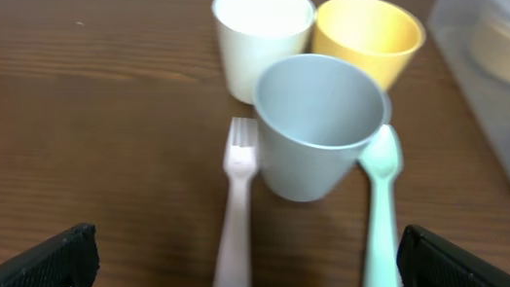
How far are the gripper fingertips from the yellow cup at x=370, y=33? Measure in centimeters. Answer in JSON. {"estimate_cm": 23.0}
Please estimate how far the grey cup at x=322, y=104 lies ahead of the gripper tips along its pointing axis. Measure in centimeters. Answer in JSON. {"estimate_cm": 13.8}
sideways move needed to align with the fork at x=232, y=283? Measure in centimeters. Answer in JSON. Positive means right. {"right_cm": -0.6}
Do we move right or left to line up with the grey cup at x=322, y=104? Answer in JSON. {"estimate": "right"}
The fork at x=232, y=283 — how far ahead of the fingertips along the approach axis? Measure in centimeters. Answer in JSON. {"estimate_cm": 6.0}
